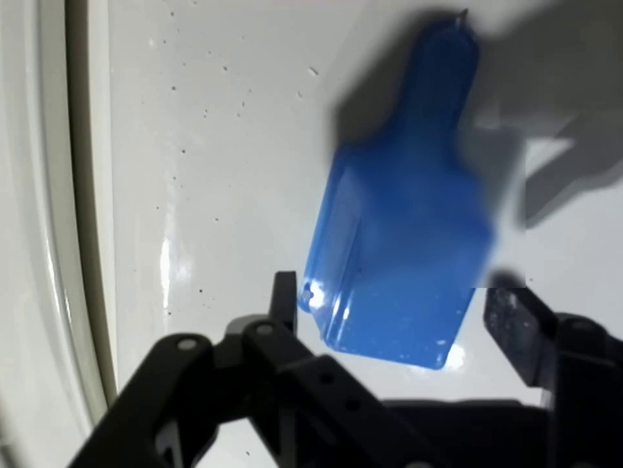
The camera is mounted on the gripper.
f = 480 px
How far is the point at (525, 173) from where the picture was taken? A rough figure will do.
Somewhere near 8 inches.
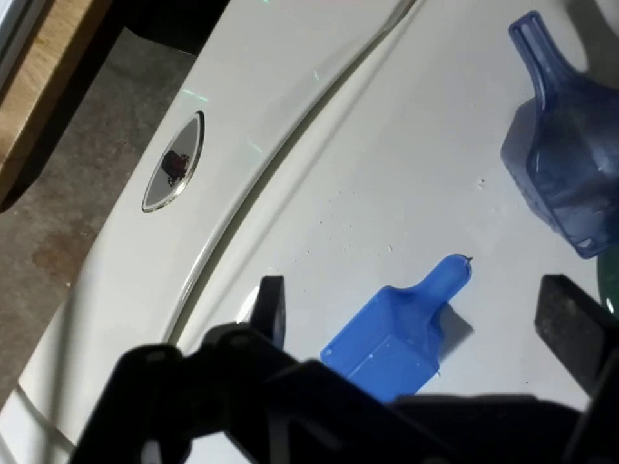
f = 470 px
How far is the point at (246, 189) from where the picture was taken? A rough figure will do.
Somewhere near 14 inches.
